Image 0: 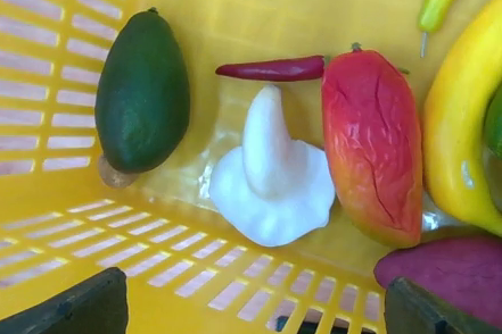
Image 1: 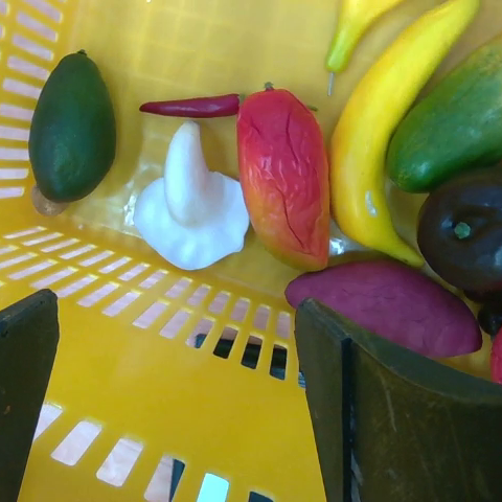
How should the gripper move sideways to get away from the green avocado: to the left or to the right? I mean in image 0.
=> right
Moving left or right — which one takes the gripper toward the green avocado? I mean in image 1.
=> left
